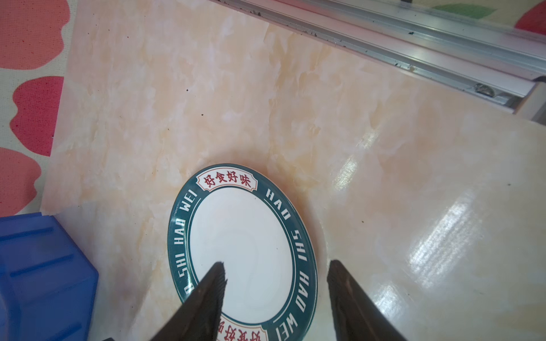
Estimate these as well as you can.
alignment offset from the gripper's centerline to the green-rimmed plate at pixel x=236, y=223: Left 40 mm and down 57 mm
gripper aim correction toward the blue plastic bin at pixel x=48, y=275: Left 357 mm and down 197 mm
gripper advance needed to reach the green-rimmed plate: 92 mm
